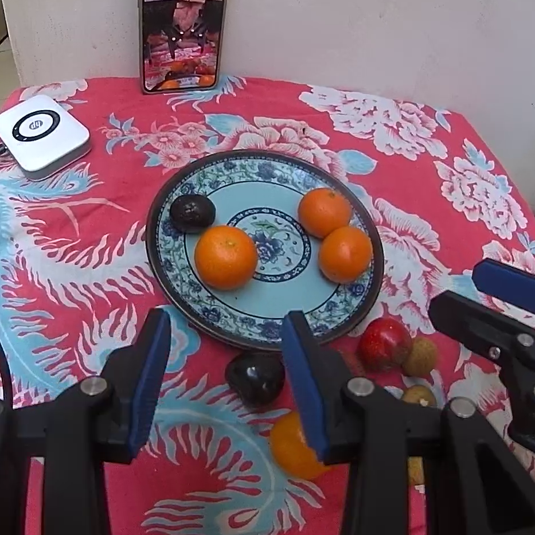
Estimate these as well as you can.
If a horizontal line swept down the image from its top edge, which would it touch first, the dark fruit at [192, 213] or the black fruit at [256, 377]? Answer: the dark fruit
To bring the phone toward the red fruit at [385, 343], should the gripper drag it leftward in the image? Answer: no
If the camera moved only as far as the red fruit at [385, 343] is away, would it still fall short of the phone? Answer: yes
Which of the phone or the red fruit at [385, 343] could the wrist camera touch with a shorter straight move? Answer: the red fruit
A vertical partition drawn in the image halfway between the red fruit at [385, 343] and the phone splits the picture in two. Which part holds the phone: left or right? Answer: left
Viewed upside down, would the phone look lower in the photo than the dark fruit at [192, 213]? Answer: yes
